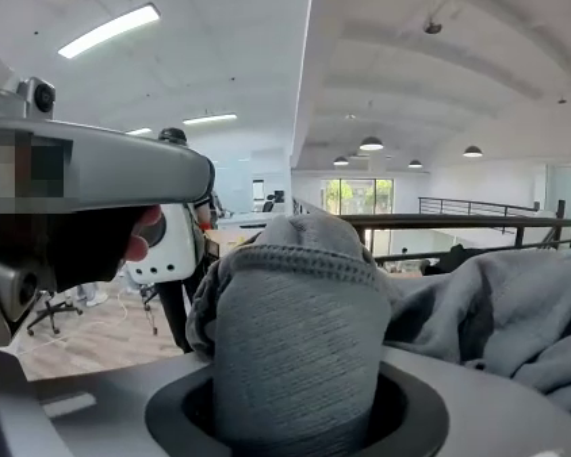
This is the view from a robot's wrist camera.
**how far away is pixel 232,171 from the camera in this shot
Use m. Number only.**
6.14

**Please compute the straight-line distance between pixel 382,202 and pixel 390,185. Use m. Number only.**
0.80

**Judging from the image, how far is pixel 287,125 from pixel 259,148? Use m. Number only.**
1.13

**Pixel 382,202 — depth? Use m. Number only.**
8.40

